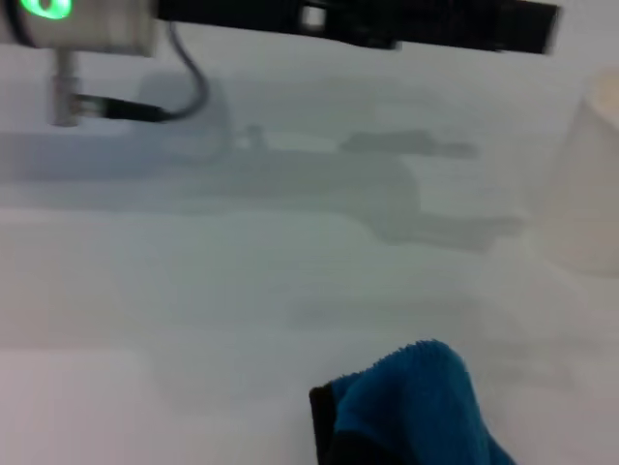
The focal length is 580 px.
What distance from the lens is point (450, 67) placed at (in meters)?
0.412

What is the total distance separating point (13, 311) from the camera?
235 mm

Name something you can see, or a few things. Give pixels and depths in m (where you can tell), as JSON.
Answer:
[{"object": "blue rag", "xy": [416, 407]}, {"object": "paper cup", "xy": [591, 184], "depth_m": 0.262}]

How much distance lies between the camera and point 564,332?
0.268m

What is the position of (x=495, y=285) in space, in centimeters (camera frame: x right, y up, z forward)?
(8.6, -2.5, 28.1)

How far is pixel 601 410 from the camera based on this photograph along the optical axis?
24.4 centimetres

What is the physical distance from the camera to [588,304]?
0.922ft

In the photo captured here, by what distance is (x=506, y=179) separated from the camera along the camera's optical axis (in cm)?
33.4

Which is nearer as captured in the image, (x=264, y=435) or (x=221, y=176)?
(x=264, y=435)

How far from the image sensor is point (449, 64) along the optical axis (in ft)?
1.357

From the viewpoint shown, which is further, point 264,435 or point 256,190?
point 256,190

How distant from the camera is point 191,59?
0.377 meters

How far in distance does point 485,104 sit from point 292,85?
0.126 meters

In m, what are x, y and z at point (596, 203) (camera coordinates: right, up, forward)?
(0.127, 0.014, 0.267)

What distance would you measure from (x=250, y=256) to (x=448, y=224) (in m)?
0.105

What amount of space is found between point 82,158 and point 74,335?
4.24 inches

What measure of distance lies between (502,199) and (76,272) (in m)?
0.219
